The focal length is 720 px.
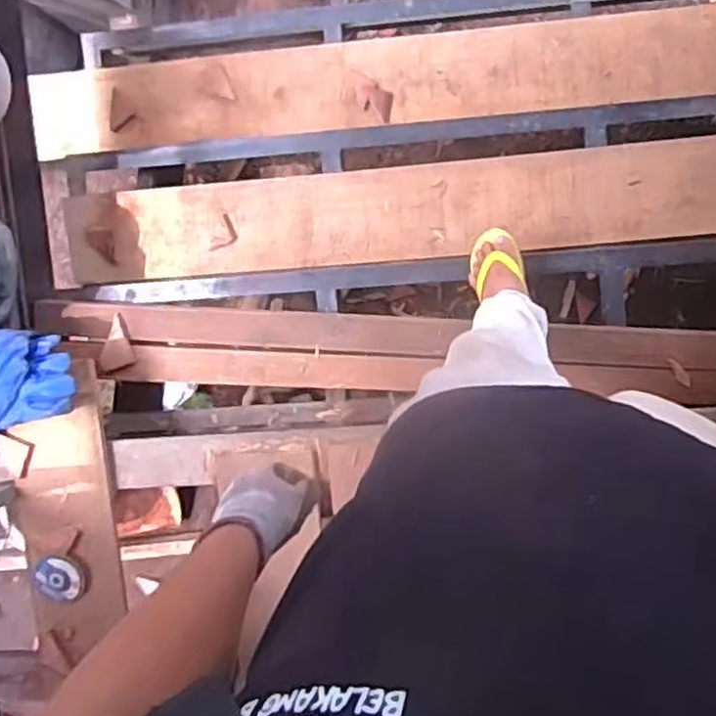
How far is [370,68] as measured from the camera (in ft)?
5.080

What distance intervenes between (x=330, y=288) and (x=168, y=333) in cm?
32.7

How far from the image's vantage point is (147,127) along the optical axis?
1.690 meters

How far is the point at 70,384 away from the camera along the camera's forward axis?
1.332 meters

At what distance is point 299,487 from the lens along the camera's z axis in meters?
0.694

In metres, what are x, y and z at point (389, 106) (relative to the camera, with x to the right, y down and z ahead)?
(0.077, -0.556, 1.545)

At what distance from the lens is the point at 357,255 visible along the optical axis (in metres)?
1.502

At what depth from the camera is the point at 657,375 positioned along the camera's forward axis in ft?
4.097

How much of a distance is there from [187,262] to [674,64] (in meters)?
1.118

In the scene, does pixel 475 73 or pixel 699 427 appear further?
pixel 475 73

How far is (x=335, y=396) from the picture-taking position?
1.470 meters

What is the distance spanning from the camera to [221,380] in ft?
4.828

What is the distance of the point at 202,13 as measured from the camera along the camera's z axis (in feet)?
6.306

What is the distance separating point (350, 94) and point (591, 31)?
0.531 m

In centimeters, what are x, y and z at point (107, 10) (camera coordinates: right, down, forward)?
(-58.2, -83.3, 174.7)

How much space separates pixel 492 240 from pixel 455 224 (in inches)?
6.57

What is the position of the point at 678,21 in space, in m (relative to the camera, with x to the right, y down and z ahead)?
(0.676, -0.711, 1.392)

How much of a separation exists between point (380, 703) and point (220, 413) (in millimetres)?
1343

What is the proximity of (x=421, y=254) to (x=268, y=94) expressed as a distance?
0.524 m
